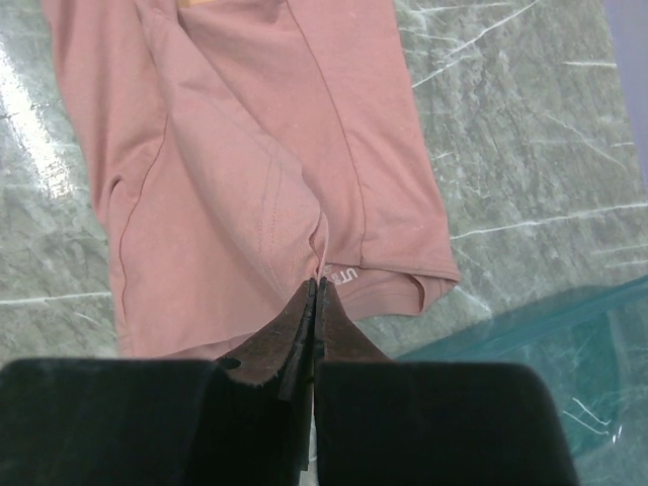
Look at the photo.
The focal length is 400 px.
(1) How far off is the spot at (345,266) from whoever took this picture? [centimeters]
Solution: About 33.5 cm.
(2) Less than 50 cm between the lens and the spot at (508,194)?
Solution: Yes
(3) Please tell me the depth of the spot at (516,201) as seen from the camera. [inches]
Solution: Somewhere near 14.8 in.
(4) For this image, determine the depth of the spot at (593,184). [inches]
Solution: The spot at (593,184) sits about 15.8 in away.
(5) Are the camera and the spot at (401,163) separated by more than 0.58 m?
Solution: No
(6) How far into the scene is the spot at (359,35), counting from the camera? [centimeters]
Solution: It's 31.3 cm away.
